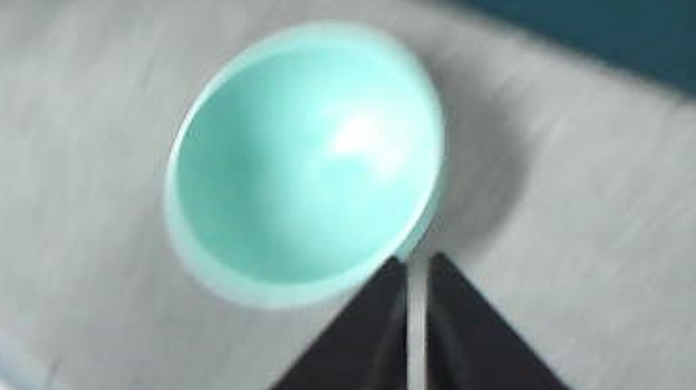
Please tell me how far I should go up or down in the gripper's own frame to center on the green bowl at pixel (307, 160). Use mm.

112 down

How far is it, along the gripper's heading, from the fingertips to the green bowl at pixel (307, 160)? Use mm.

261

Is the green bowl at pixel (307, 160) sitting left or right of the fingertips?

left

